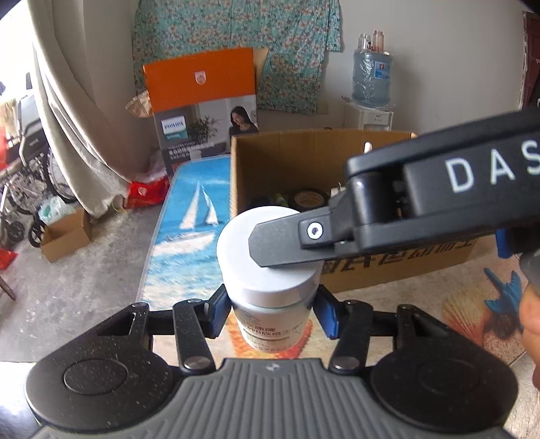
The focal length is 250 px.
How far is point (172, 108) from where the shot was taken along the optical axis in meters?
0.88

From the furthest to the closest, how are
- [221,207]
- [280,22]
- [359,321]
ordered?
[280,22]
[221,207]
[359,321]

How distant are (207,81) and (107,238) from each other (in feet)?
2.93

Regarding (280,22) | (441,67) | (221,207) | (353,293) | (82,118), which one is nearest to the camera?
(353,293)

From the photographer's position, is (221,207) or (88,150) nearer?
(221,207)

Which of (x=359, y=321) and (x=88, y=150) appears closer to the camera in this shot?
(x=359, y=321)

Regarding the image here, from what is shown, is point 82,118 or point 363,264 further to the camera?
point 82,118

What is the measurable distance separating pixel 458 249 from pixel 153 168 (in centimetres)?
139.8

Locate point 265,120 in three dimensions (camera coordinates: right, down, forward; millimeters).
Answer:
(-39, -767, 1628)

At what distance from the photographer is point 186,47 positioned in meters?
1.22

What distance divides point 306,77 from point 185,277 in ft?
5.32

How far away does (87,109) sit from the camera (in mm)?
844

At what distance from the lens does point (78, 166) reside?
38.98 inches

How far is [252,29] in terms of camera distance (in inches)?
47.68

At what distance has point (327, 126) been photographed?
1691 millimetres

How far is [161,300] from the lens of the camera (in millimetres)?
274

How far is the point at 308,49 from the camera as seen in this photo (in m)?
1.33

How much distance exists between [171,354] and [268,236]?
20.5cm

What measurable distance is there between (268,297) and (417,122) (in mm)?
2182

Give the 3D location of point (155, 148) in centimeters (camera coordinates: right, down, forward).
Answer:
(-75.8, -53.7, 145.6)

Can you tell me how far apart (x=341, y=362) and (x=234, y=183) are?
0.668 ft

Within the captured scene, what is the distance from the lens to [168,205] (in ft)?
1.41

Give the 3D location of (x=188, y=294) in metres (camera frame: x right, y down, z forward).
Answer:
(-0.098, 0.075, 0.281)
